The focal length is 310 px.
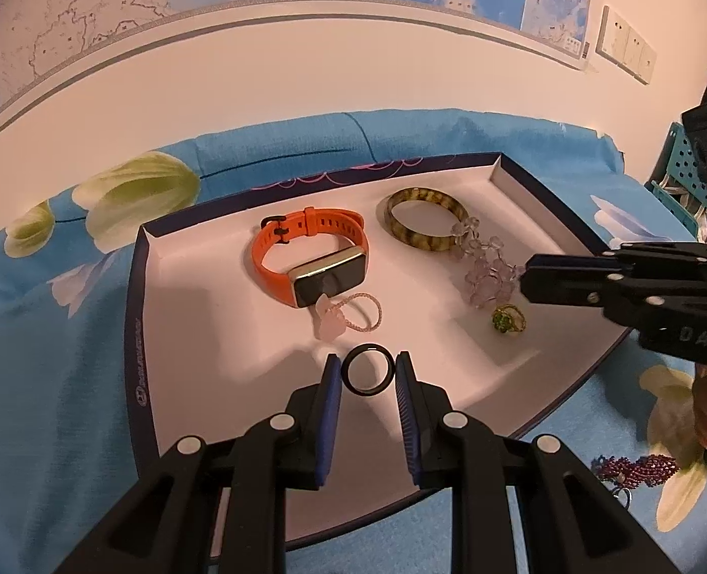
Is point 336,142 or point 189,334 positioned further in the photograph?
point 336,142

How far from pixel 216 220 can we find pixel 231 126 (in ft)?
0.326

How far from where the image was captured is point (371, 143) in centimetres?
25.1

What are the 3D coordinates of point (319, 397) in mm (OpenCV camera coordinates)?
(-11, 34, 92)

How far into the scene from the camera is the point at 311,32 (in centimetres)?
18.3

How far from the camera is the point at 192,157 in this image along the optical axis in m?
0.210

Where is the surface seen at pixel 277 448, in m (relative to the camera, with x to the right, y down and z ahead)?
(-0.020, 0.041, 0.071)

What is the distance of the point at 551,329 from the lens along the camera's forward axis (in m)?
0.159

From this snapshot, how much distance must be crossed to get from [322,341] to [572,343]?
0.489 ft

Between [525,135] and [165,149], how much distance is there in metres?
0.384

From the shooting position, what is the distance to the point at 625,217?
254 millimetres

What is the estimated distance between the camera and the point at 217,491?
0.210ft

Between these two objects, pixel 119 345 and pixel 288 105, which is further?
pixel 288 105

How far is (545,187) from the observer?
0.689 feet

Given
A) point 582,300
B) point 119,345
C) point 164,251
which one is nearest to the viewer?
point 582,300

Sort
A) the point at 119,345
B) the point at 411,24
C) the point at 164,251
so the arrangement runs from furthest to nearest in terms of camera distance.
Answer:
1. the point at 411,24
2. the point at 164,251
3. the point at 119,345

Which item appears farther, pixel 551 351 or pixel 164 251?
pixel 164 251

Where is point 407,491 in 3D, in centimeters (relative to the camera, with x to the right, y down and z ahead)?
(2.1, 8.5, 10.7)

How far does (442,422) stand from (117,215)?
27.9 cm

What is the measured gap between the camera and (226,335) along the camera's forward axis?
0.490 ft

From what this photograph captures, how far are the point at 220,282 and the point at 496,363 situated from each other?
0.159 metres

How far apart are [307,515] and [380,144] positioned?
27.0cm

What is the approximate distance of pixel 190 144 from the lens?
0.207 meters
